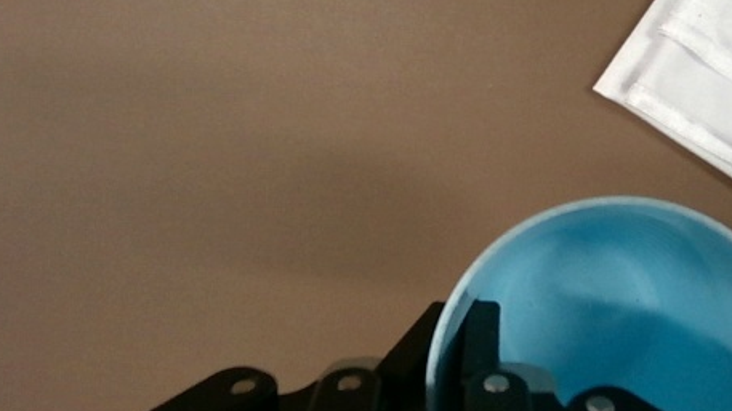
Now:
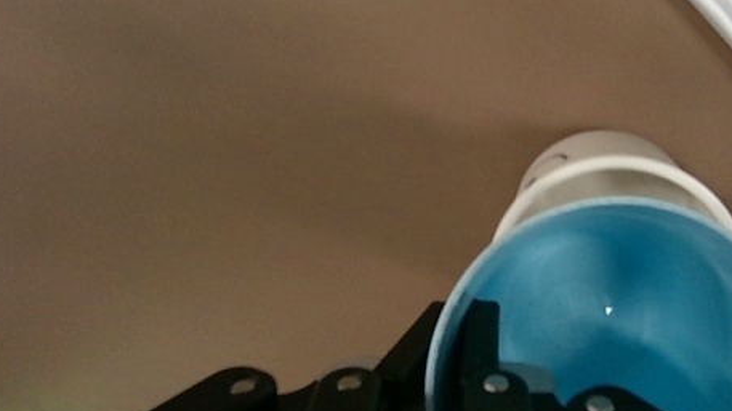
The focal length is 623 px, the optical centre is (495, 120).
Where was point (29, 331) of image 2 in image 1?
out of view
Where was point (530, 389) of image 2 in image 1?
on the gripper
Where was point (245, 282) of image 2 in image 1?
out of view
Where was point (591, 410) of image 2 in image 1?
on the gripper
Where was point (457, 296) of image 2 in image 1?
moved
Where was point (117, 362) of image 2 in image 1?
out of view
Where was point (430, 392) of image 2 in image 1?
on the gripper
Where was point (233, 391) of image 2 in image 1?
on the gripper
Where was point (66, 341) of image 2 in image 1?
out of view
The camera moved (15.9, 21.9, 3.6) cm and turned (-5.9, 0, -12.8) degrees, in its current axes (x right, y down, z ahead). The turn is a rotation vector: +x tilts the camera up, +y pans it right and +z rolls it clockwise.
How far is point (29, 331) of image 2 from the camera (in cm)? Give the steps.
Match in image 1: out of view, so can't triangulate
Depth ≈ 35.3 cm
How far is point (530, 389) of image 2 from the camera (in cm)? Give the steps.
Match in image 1: it moves with the camera, so can't triangulate
Depth ≈ 12.3 cm
